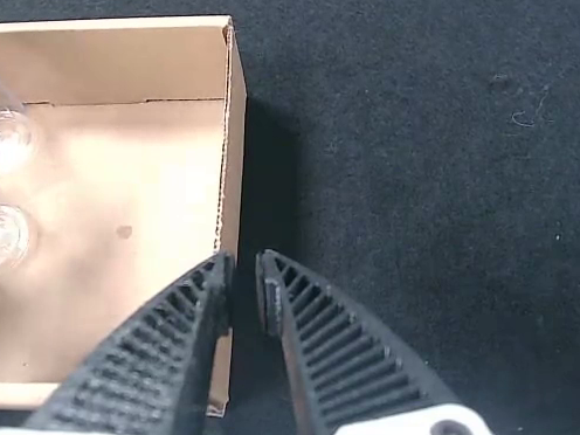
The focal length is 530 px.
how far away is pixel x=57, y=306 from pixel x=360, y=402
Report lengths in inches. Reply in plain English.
They're about 6.8 inches apart.
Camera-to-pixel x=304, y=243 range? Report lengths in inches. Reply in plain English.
Close to 9.0 inches.
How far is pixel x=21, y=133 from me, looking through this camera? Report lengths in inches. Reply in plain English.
It's roughly 10.1 inches from the lens.
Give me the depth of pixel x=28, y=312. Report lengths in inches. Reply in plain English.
Estimated at 8.8 inches.
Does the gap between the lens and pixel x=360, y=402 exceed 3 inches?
Yes.
